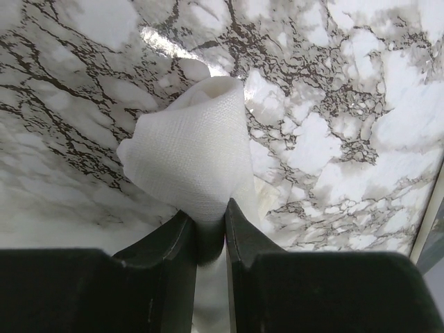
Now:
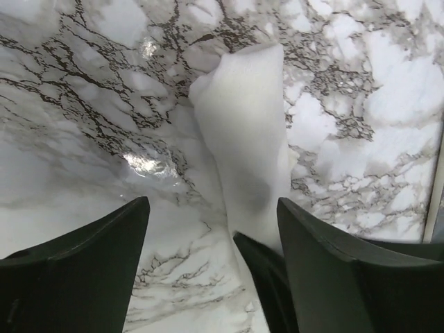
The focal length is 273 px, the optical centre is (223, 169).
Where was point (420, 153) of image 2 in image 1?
[419, 178]
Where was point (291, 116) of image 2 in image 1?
[296, 137]
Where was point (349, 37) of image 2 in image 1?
[367, 55]
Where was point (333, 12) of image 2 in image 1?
[354, 26]
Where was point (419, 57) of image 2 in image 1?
[434, 81]
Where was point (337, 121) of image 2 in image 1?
[343, 143]
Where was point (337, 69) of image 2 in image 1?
[350, 88]
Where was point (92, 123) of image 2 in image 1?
[62, 138]
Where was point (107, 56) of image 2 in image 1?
[85, 59]
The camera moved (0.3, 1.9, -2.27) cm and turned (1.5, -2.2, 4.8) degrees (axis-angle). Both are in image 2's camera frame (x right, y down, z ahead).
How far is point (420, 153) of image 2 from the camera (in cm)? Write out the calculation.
Same point in image 1: (419, 178)
Lens distortion: small
Without the rotation = (419, 178) rotated by (-1.5, 2.2, -4.8) degrees = (436, 168)
Disparity in x = 436 - 420 = 16 px
Pixels from centre = 436 - 223 = 213 px
Depth = (focal length * move right - pixels from centre * move ahead) / disparity = (273 * 0.3 - 213 * (-2.27)) / 16 = (81.9 - (-483.51)) / 16 = 565.41 / 16 = 35.3 cm
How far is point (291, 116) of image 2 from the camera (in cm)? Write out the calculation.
Same point in image 1: (296, 137)
Lens distortion: small
Without the rotation = (296, 137) rotated by (-1.5, 2.2, -4.8) degrees = (304, 137)
Disparity in y = 137 - 116 = 21 px
Pixels from centre = 137 - 169 = -32 px
Depth = (focal length * move down - pixels from centre * move ahead) / disparity = (273 * 1.9 - (-32) * (-2.27)) / 21 = (518.7 - 72.64) / 21 = 446.06 / 21 = 21.2 cm
